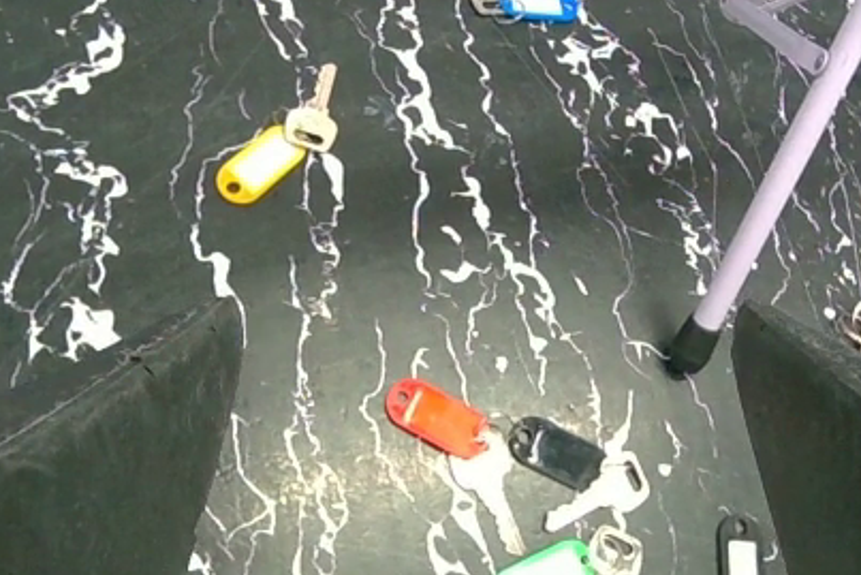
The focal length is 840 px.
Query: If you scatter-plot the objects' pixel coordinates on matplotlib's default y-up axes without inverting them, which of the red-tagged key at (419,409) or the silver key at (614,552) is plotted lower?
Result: the red-tagged key
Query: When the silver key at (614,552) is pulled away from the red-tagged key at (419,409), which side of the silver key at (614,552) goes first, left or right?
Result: right
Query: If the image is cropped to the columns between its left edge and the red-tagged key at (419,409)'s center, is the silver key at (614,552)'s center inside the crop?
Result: no
